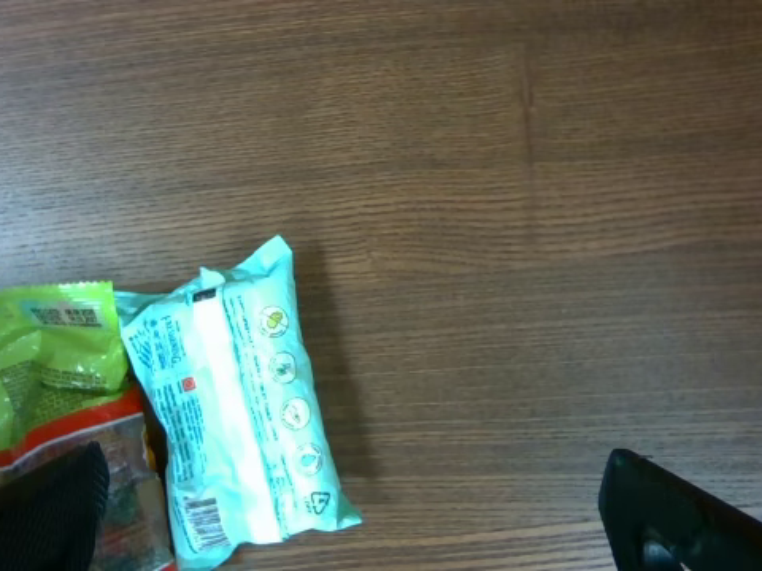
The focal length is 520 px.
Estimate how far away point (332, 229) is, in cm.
23.5
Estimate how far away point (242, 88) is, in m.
0.238
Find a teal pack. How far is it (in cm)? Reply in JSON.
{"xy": [211, 335], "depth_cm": 20.7}
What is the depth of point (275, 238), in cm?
21.6
